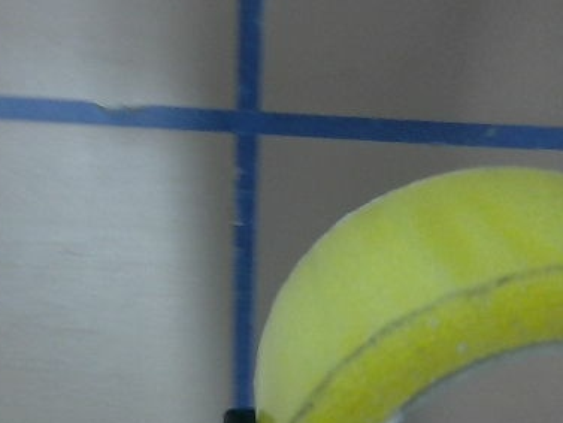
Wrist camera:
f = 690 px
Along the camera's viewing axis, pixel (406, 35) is 28.5 centimetres out.
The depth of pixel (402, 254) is 12.8 centimetres.
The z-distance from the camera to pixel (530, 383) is 35.4 centimetres.
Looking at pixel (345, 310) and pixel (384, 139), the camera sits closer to pixel (345, 310).
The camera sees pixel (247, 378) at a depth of 34.8 centimetres.
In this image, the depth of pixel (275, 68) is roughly 28.8 centimetres.
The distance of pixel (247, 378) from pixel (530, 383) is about 14.2 centimetres.
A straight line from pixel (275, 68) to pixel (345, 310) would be 18.1 centimetres long.
